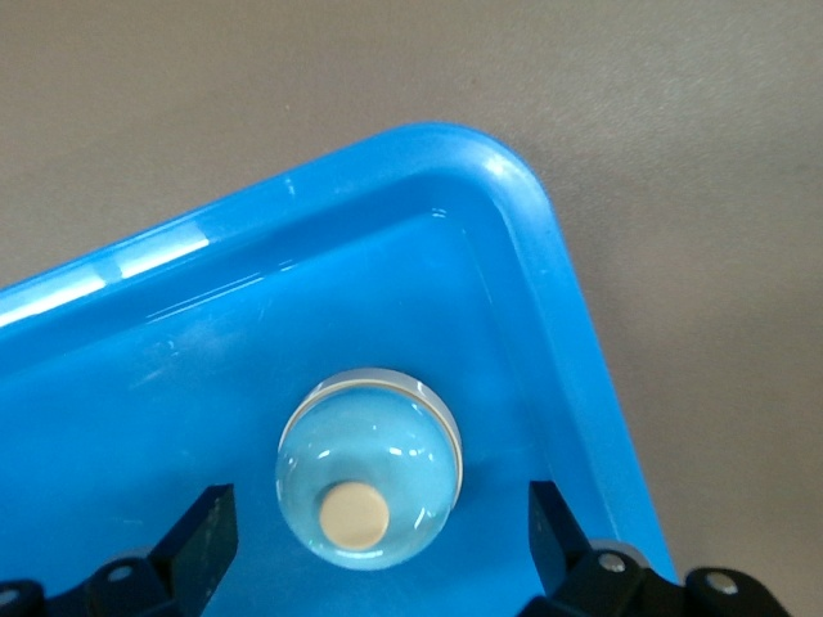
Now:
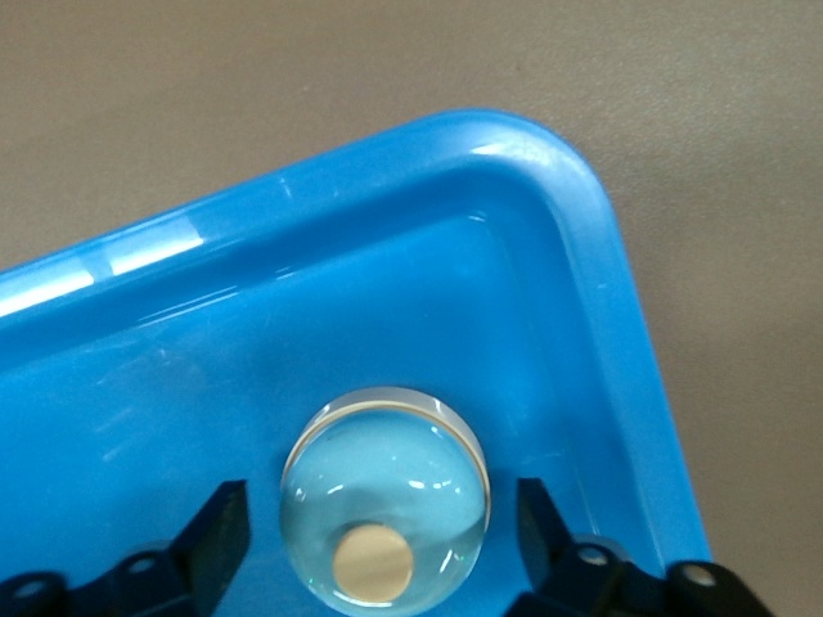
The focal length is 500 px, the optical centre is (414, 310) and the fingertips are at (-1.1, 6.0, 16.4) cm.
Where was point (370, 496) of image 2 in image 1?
[352, 459]
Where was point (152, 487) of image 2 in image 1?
[164, 468]
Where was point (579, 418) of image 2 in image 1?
[537, 396]
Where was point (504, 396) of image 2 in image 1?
[473, 378]
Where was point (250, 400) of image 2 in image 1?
[249, 383]
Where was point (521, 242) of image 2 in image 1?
[482, 236]
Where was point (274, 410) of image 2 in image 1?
[271, 392]
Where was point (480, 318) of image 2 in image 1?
[449, 306]
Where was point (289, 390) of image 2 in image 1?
[284, 373]
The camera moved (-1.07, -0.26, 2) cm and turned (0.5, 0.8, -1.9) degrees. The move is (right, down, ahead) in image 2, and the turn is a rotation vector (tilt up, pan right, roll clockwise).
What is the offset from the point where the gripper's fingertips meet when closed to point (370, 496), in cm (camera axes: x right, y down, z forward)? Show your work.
In image 1: (352, 459)
Lens distortion: small
With the camera's turn undone = (352, 459) rotated by (-0.5, -0.8, 1.9) degrees = (340, 462)
Disparity in y = 462 - 496 = -34 px
Pixels from centre = 462 - 310 = 152 px
Depth = (focal length × move down - pixels from centre × move ahead) / disparity = (500 × (-0.26) - 152 × 2) / (-34) = (-130 - 304) / (-34) = -434 / (-34) = 12.8 cm
Right of the camera = (x - centre x) × depth / focal length = (370 - 414) × 12.8 / 500 = -1.1 cm
Down from the camera = (y - centre y) × depth / focal length = (496 - 310) × 12.8 / 500 = 4.8 cm
Offset = (right, down, depth) - fingertips = (-1.1, 4.8, 12.8) - (-1.1, 6.0, 16.4) = (0.0, -1.2, -3.6) cm
Between the fingers? maybe
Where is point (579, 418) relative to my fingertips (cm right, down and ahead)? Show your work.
In image 1: (537, 396)
Lens distortion: small
With the camera's turn undone = (537, 396) rotated by (-0.5, -0.8, 1.9) degrees = (527, 404)
Disparity in x = 527 - 579 = -52 px
Pixels from centre = 527 - 414 = 113 px
Depth = (focal length × move right - pixels from centre × move ahead) / disparity = (500 × (-1.07) - 113 × 2) / (-52) = (-535 - 226) / (-52) = -761 / (-52) = 14.6 cm
Right of the camera = (x - centre x) × depth / focal length = (579 - 414) × 14.6 / 500 = 4.8 cm
Down from the camera = (y - centre y) × depth / focal length = (418 - 310) × 14.6 / 500 = 3.2 cm
Offset = (right, down, depth) - fingertips = (4.8, 3.2, 14.6) - (-1.1, 6.0, 16.4) = (5.9, -2.8, -1.8) cm
Between the fingers? no
